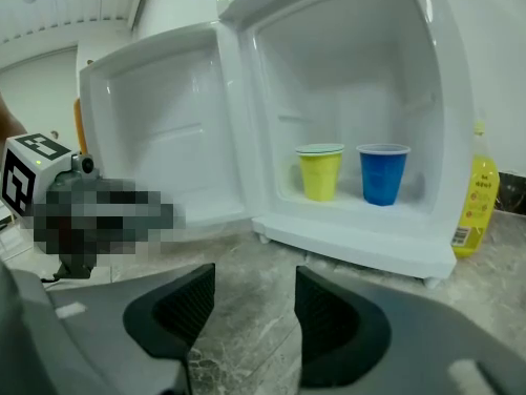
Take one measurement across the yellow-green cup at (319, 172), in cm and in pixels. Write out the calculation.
Real size ≈ 5.5 cm
Endpoints: (301, 172), (338, 172)
Size in pixels = 338 - 301 = 37 px
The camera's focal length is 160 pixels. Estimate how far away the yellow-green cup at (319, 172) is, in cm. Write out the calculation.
Depth = focal length · real size / size in pixels = 160 · 5.5 / 37 = 23.8 cm
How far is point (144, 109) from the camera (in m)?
0.236
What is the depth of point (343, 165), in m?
0.324
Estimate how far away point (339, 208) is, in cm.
21.1
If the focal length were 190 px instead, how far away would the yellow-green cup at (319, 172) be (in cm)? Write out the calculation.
Depth = focal length · real size / size in pixels = 190 · 5.5 / 37 = 28.2 cm
